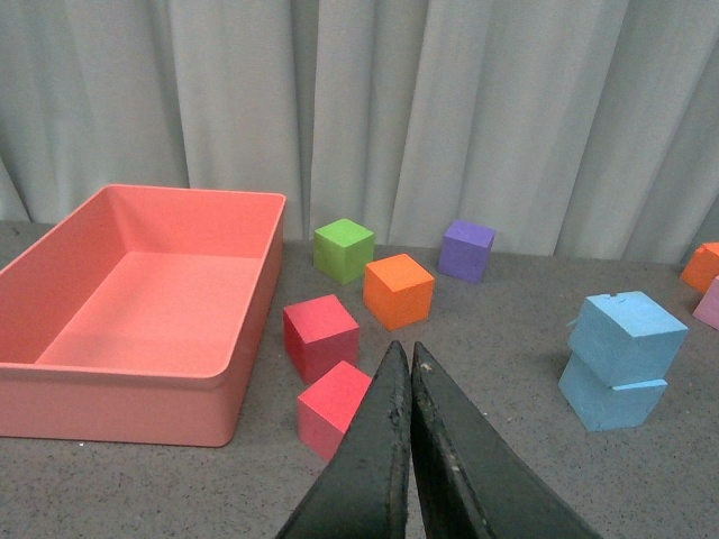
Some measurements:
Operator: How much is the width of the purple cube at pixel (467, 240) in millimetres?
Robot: 64 millimetres
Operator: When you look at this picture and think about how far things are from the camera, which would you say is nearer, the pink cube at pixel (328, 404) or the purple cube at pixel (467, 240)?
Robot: the pink cube
